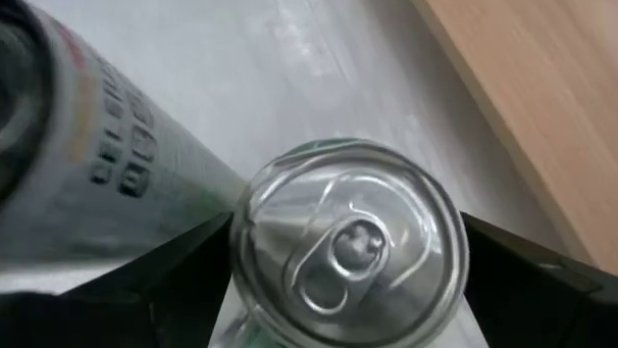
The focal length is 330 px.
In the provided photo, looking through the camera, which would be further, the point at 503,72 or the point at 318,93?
the point at 318,93

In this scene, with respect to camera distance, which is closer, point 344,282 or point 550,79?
point 344,282

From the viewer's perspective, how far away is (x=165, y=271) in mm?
68

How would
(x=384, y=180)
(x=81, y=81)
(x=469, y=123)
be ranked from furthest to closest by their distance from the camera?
(x=469, y=123)
(x=384, y=180)
(x=81, y=81)

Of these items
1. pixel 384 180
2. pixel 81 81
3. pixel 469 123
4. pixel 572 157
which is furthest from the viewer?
pixel 469 123

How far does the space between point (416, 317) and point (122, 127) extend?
0.254 ft

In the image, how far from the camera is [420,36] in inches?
8.94

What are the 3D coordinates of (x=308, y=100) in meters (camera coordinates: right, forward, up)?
(0.000, 0.221, 0.049)

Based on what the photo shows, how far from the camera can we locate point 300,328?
77 mm

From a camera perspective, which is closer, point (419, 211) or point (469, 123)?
point (419, 211)

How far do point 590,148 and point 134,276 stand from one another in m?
0.201

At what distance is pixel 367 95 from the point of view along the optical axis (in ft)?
0.720

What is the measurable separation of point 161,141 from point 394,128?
6.29 inches

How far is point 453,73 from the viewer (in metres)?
0.220

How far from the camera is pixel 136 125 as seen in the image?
75 millimetres

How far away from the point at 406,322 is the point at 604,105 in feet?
0.557

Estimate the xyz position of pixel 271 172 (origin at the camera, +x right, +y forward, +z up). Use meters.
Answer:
(-0.009, 0.084, 0.000)

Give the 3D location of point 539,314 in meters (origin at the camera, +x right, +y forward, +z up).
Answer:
(0.048, 0.068, -0.029)

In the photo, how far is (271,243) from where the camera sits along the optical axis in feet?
0.259

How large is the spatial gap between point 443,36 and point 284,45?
4.12 inches

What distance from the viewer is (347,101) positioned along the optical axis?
0.719ft

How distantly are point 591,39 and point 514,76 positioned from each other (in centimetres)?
4.7

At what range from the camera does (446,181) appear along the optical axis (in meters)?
0.204
